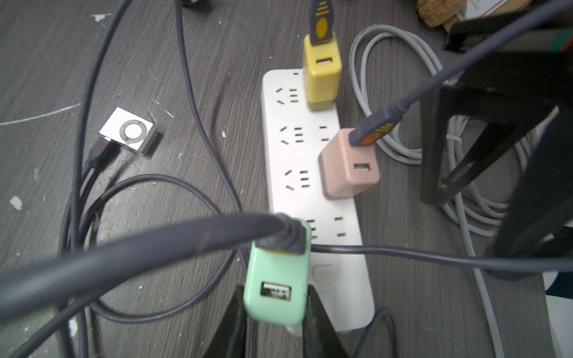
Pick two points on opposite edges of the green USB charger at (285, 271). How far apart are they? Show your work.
True size ≈ 2.4 cm
Edges: (248, 267), (308, 274)
Size in pixels = √((308 - 248)² + (274 - 267)²) = 60 px
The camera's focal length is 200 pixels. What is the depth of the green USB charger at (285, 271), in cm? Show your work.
Depth = focal length · true size / size in pixels = 200 · 2.4 / 60 = 8.0 cm
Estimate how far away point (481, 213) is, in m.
0.259
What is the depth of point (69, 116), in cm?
18.8
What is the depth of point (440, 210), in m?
0.252
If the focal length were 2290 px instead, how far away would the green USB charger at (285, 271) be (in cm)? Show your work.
Depth = focal length · true size / size in pixels = 2290 · 2.4 / 60 = 91.6 cm
